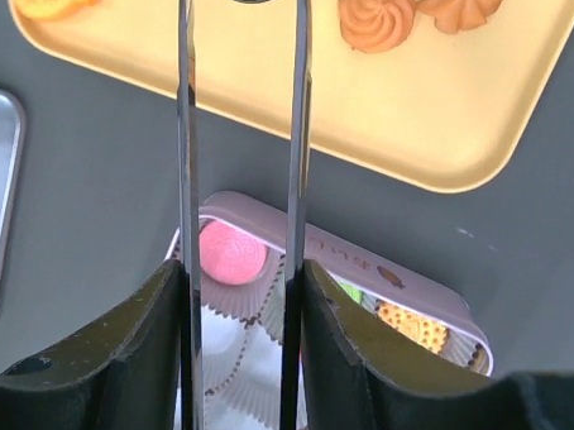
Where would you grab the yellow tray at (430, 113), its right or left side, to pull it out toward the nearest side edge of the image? right
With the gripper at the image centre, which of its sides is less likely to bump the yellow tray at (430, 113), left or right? left
